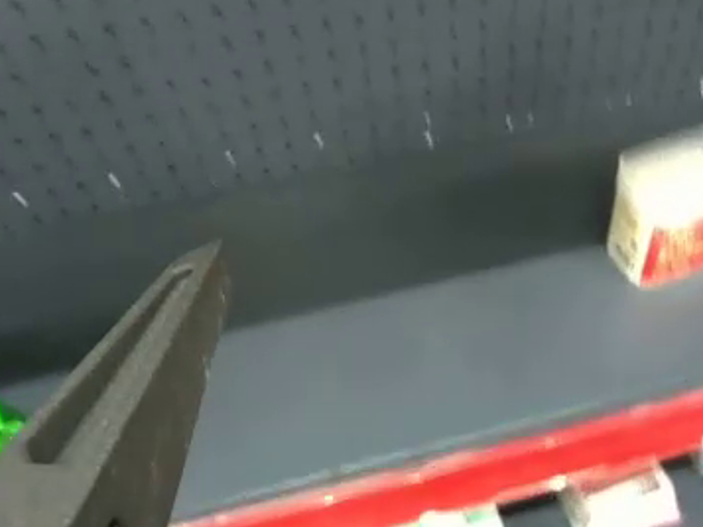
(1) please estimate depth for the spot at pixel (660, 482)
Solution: Roughly 70.5 cm.
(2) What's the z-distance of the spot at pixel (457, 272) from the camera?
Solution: 48.8 cm, roughly.
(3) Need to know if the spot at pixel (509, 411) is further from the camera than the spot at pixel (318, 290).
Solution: No
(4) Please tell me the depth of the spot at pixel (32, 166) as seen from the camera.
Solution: The depth is 55.6 cm.
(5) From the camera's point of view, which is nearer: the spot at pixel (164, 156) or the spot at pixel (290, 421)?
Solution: The spot at pixel (290, 421) is closer.
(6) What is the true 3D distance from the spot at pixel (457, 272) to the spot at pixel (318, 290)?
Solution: Around 10.7 cm.
